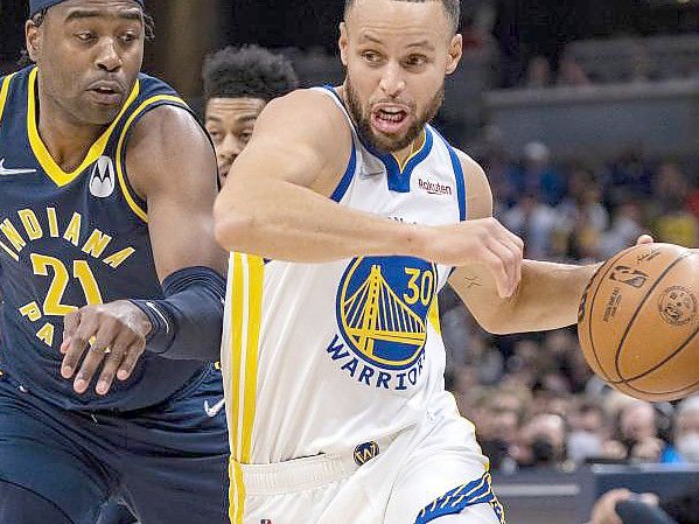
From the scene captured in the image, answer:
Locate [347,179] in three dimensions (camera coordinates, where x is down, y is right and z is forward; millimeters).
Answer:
(-209, -6, 3584)

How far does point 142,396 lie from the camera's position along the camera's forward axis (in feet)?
13.3

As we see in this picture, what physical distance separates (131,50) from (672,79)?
1588cm

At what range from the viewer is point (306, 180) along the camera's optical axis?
3340mm

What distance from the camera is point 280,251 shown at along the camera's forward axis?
3.21 meters

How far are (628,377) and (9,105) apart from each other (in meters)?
1.92

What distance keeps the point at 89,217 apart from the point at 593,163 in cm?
1505

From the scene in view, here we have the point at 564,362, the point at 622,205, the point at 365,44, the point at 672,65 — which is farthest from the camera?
the point at 672,65

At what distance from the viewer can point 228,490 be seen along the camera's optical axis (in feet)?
13.4

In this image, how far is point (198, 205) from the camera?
3854 millimetres

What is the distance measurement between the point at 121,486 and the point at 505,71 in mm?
16789

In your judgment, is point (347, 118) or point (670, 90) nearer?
point (347, 118)

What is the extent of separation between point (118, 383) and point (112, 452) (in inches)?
8.1

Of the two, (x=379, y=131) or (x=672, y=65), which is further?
(x=672, y=65)

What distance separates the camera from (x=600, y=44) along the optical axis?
782 inches

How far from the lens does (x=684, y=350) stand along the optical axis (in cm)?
362

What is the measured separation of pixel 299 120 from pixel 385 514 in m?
1.00

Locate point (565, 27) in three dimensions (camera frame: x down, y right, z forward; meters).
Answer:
(-3.63, 3.34, 21.84)

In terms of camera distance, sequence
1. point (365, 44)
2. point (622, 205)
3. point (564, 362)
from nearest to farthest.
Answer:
1. point (365, 44)
2. point (564, 362)
3. point (622, 205)

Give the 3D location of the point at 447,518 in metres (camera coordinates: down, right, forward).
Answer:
(0.62, 0.24, 3.44)

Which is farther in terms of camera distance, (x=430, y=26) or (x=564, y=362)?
(x=564, y=362)

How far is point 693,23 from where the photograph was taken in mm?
21335

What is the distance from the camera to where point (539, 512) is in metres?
8.09
